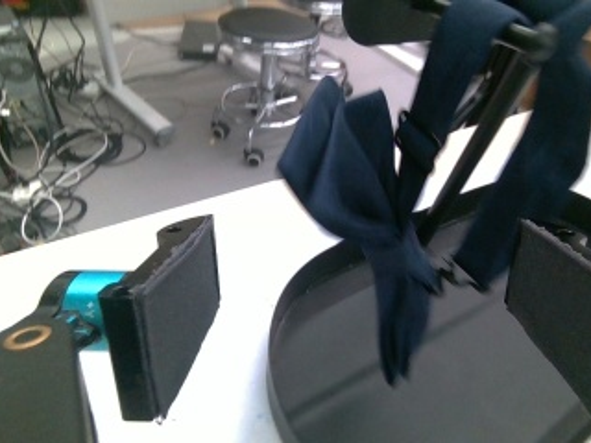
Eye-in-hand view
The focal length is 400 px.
1. Where in the image do you see an oval black tray, and how far from the camera (in cm)? It may not be in the frame, in which case answer "N/A".
column 320, row 370, 22 centimeters
